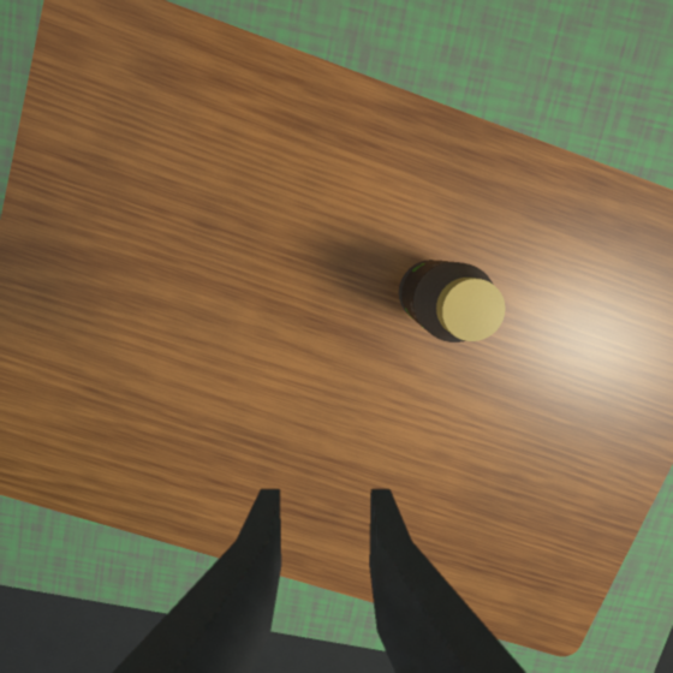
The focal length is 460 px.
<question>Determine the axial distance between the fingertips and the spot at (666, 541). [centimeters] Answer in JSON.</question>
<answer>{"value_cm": 20.8}</answer>
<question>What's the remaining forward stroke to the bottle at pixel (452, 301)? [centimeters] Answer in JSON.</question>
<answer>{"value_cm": 10.4}</answer>
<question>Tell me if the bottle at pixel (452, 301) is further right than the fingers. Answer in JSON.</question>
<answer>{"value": true}</answer>
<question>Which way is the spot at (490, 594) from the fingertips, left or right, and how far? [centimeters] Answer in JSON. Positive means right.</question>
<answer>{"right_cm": 12.7}</answer>
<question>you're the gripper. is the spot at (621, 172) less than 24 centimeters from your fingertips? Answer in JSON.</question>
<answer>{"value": false}</answer>
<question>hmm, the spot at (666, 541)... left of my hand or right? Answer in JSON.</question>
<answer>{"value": "right"}</answer>
